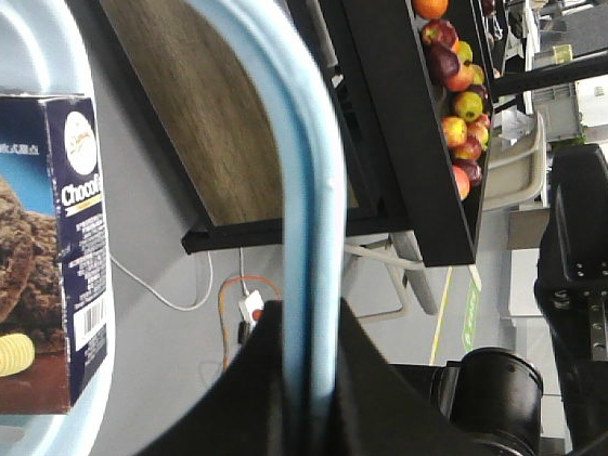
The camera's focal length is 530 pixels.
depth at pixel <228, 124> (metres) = 1.21
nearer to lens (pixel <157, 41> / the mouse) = Not in frame.
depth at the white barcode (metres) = 0.24
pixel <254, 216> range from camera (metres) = 1.35
